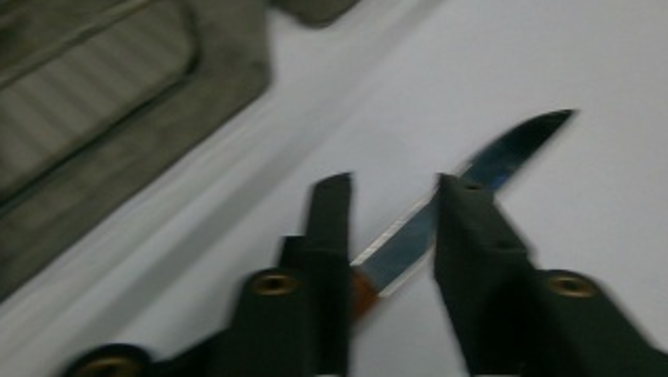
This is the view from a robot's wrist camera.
Who is nearer to the camera, the spot at pixel (329, 28) or the spot at pixel (165, 304)?
The spot at pixel (165, 304)

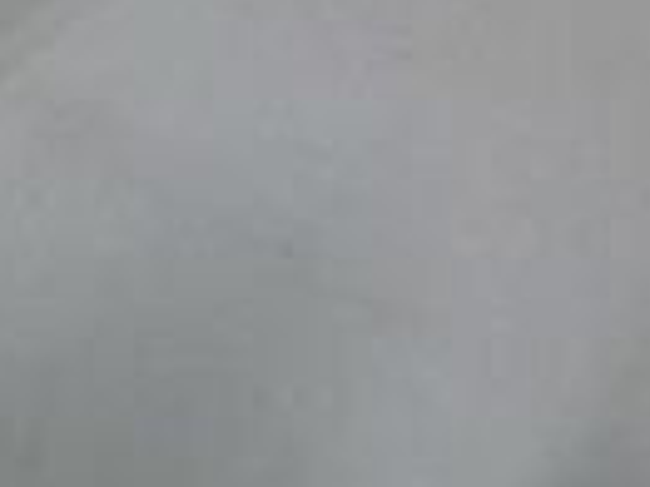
Who is nearer to the camera, the spot at pixel (384, 32) or the spot at pixel (414, 424)?
The spot at pixel (414, 424)

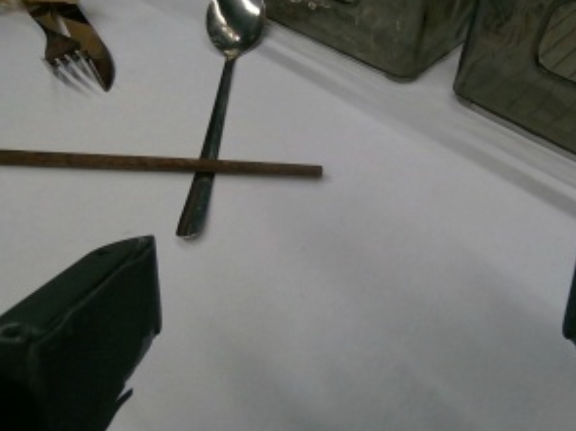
Who is nearer to the camera, the spot at pixel (161, 137) or the spot at pixel (192, 258)?
The spot at pixel (192, 258)

